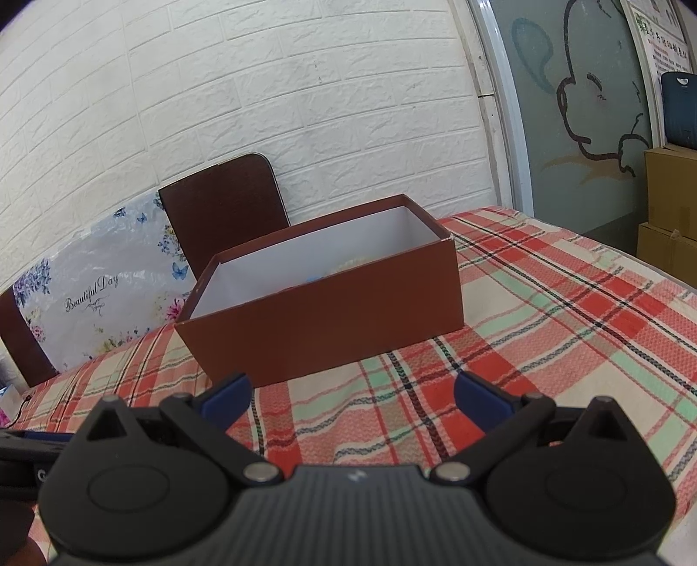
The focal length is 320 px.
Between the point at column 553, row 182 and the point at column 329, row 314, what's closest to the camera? point at column 329, row 314
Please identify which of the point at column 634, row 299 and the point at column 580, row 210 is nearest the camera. point at column 634, row 299
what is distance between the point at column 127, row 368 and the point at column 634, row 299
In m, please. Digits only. 0.700
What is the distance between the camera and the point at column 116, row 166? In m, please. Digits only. 0.440
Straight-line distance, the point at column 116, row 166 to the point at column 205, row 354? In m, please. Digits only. 0.444
